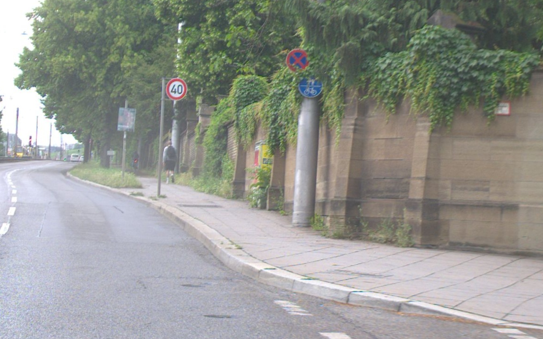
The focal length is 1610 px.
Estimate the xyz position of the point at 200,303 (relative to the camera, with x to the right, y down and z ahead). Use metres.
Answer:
(-0.68, 1.27, 15.30)

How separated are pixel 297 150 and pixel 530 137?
11123mm

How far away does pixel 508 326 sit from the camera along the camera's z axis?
1463 cm

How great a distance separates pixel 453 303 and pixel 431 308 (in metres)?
0.62

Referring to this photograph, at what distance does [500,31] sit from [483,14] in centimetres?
137

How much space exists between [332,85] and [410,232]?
439cm

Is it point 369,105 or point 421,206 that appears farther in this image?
point 369,105

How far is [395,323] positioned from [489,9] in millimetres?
11882

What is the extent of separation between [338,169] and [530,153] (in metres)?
5.61

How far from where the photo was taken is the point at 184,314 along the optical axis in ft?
47.5

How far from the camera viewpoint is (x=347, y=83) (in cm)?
2572

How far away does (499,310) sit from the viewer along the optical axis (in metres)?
15.6

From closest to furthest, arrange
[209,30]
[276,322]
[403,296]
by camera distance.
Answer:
1. [276,322]
2. [403,296]
3. [209,30]

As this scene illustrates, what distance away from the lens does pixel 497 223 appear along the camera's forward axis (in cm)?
2353

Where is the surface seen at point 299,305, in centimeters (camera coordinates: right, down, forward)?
(28, 132, 1586)

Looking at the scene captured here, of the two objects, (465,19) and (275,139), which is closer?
(465,19)

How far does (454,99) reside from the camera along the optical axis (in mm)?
23668

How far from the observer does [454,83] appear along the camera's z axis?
23603 millimetres

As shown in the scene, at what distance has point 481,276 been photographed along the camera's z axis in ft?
64.7

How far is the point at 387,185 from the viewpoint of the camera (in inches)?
993

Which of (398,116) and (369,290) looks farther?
(398,116)

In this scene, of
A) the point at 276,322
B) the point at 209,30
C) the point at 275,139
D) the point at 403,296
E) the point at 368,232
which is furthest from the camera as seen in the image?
the point at 209,30

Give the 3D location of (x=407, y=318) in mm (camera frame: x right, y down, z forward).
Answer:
(1258, 1371, 15051)
